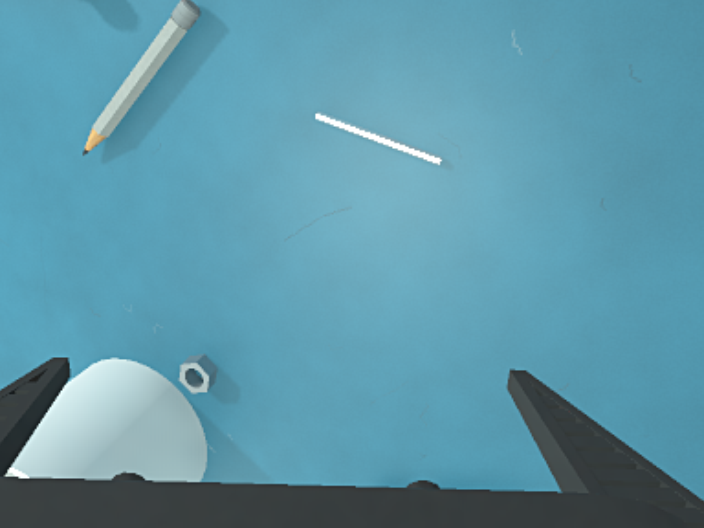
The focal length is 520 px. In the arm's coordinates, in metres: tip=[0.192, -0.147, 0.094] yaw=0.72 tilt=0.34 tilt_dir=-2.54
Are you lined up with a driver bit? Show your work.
Driver bit: pixel (378, 138)
Going straight down, the gripper lands at: (384, 231)
Error right in the picture ≈ -0.005 m
Error up in the picture ≈ 0.039 m
Picture right, in the arm's axes = (cos(yaw), sin(yaw)) = (cos(0.72), sin(0.72)) = (0.752, 0.659)
Picture up, in the arm's axes = (-sin(yaw), cos(yaw)) = (-0.659, 0.752)
Move = error right * picture right + error up * picture up = -0.005 * (0.752, 0.659) + 0.039 * (-0.659, 0.752) = (-0.029, 0.026) m
Goal = tip + move = (0.192, -0.147) + (-0.029, 0.026) = (0.163, -0.121) m
Distance to move = sqrt((-0.029)^2 + 0.026^2) = 0.039 m
Lined up (within 0.02 m)? 0.039 >= 0.02, so no
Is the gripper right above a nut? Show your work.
Nut: pixel (195, 378)
Going straight down, the gripper lands at: (384, 231)
Error right in the picture ≈ -0.091 m
Error up in the picture ≈ -0.090 m
Picture right, in the arm's axes = (cos(yaw), sin(yaw)) = (cos(0.72), sin(0.72)) = (0.752, 0.659)
Picture up, in the arm's axes = (-sin(yaw), cos(yaw)) = (-0.659, 0.752)
Move = error right * picture right + error up * picture up = -0.091 * (0.752, 0.659) + (-0.090) * (-0.659, 0.752) = (-0.009, -0.128) m
Goal = tip + move = (0.192, -0.147) + (-0.009, -0.128) = (0.183, -0.275) m
Distance to move = sqrt((-0.009)^2 + (-0.128)^2) = 0.128 m
Lined up (within 0.02 m)? 0.128 >= 0.02, so no
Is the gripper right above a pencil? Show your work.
Pencil: pixel (143, 70)
Going straight down, the gripper lands at: (384, 231)
Error right in the picture ≈ -0.106 m
Error up in the picture ≈ 0.061 m
Picture right, in the arm's axes = (cos(yaw), sin(yaw)) = (cos(0.72), sin(0.72)) = (0.752, 0.659)
Picture up, in the arm's axes = (-sin(yaw), cos(yaw)) = (-0.659, 0.752)
Move = error right * picture right + error up * picture up = -0.106 * (0.752, 0.659) + 0.061 * (-0.659, 0.752) = (-0.120, -0.024) m
Goal = tip + move = (0.192, -0.147) + (-0.120, -0.024) = (0.072, -0.171) m
Distance to move = sqrt((-0.120)^2 + (-0.024)^2) = 0.122 m
Lined up (within 0.02 m)? 0.122 >= 0.02, so no
